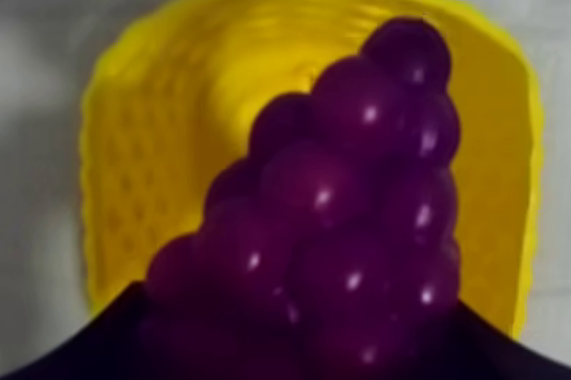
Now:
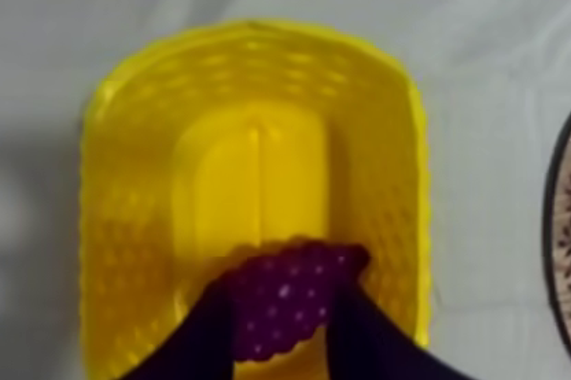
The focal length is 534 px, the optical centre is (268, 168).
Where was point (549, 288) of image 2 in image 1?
out of view
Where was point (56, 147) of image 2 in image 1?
[53, 98]
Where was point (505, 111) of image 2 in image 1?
out of view
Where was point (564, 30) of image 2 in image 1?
out of view
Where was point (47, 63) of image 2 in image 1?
out of view
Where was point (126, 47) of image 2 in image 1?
out of view
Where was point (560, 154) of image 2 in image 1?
out of view
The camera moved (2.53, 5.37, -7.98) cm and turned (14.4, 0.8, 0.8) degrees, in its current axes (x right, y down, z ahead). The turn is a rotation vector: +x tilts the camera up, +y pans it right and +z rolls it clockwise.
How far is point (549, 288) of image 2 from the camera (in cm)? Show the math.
In image 1: out of view, so can't triangulate
Depth ≈ 35.9 cm
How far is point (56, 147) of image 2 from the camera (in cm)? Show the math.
In image 1: (53, 98)
Lens distortion: too large to triangulate
Depth ≈ 39.4 cm
